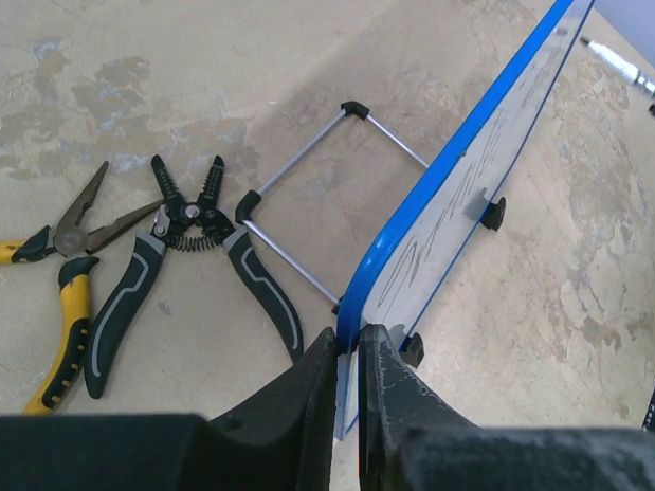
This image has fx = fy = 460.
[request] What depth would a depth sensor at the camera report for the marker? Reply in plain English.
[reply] Maybe 29.3 cm.
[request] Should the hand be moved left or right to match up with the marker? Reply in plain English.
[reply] Right.
